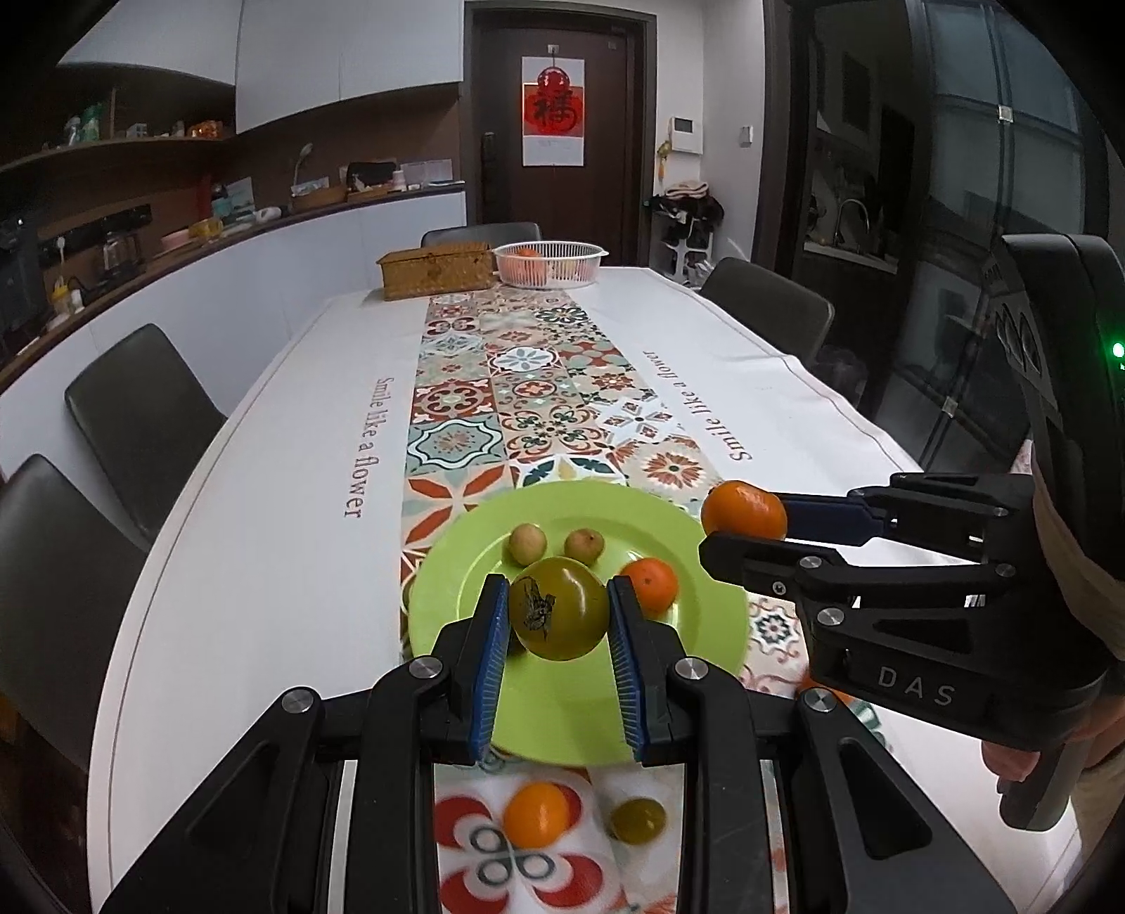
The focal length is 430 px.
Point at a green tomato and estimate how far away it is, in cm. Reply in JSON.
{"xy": [560, 617], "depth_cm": 10.6}
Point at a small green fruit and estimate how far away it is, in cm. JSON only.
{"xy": [637, 820], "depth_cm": 15.5}
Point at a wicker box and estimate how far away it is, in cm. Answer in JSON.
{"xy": [436, 269], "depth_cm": 84.6}
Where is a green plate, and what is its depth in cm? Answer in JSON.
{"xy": [563, 711], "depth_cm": 21.4}
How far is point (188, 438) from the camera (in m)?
0.722
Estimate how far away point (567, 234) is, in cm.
209.8
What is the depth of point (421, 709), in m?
0.071
